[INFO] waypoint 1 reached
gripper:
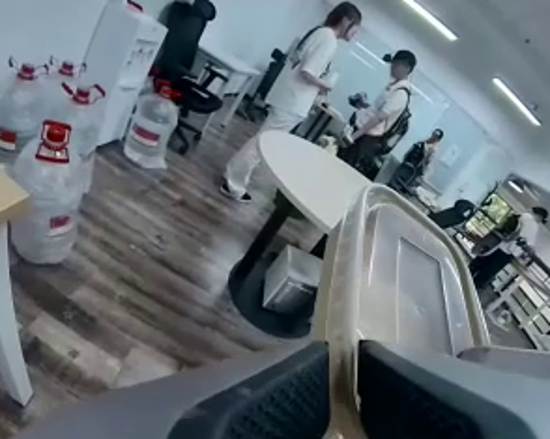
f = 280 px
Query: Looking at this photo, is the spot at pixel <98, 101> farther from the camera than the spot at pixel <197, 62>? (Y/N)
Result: N.
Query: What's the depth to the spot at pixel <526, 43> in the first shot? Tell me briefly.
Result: 3.36 metres.
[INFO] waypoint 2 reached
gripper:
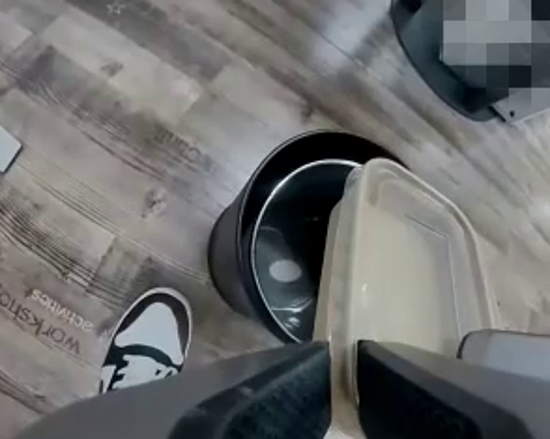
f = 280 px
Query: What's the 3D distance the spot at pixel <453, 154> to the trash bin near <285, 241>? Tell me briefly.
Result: Looks like 0.60 metres.
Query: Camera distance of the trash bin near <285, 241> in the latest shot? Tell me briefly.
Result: About 0.49 metres from the camera.
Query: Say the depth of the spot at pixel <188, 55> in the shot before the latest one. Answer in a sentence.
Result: The spot at pixel <188, 55> in the shot before the latest one sits about 2.41 metres away.
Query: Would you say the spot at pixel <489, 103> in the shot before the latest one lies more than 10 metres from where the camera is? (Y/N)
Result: N.
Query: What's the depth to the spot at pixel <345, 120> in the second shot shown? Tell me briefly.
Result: Somewhere near 0.61 metres.
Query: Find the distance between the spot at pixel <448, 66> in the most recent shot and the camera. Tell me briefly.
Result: Around 0.76 metres.
